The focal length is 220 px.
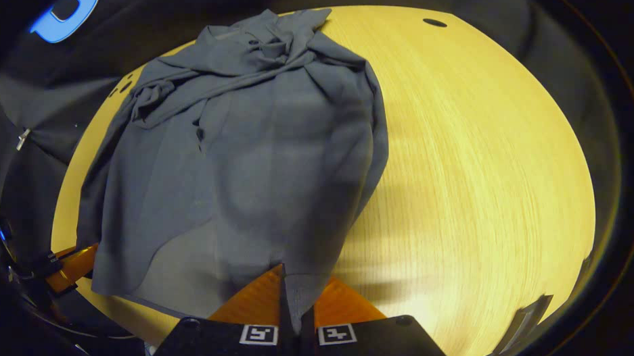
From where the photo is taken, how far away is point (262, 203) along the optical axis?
17.1 cm

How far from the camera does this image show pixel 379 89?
0.668 ft

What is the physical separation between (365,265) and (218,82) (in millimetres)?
322

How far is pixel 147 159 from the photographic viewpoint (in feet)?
0.749

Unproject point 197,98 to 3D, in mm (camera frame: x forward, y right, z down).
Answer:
(261, -170, -132)

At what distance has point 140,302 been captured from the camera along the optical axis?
13.3 cm

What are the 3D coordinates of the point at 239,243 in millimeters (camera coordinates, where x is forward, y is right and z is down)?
(155, -60, 59)

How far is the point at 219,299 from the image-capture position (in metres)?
0.135

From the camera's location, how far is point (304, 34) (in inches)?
10.13

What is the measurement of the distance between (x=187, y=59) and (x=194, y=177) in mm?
345

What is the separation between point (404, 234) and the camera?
15.0cm

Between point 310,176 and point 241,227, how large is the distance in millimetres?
73

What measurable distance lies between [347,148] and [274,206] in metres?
0.080

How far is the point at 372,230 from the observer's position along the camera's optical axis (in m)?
0.157

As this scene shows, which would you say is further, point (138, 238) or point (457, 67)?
point (457, 67)

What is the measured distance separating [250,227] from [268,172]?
0.184 ft

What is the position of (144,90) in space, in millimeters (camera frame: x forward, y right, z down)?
(266, -307, -183)

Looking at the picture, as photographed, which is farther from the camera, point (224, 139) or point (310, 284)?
point (224, 139)

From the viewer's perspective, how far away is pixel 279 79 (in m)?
0.250

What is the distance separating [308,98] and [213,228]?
179 mm

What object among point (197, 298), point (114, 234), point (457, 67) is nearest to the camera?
point (197, 298)

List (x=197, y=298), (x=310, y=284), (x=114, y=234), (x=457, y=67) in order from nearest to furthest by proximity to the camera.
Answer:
(x=310, y=284) → (x=197, y=298) → (x=114, y=234) → (x=457, y=67)

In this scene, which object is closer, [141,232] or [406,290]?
[406,290]
